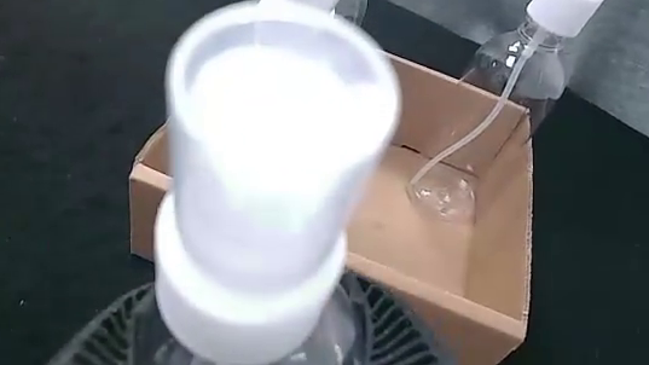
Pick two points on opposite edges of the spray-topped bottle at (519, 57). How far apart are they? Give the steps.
Real size ~ 3.8 cm
Edges: (493, 38), (563, 88)
Size in pixels = sqrt((563 - 493)**2 + (88 - 38)**2) = 86 px
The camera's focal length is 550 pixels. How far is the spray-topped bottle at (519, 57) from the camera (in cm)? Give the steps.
Depth = focal length * real size / size in pixels = 550 * 3.8 / 86 = 24.3 cm
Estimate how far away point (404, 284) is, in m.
0.199
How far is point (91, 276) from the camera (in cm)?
23.5
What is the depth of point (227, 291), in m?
0.087
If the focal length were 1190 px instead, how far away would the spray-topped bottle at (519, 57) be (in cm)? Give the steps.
Depth = focal length * real size / size in pixels = 1190 * 3.8 / 86 = 52.6 cm
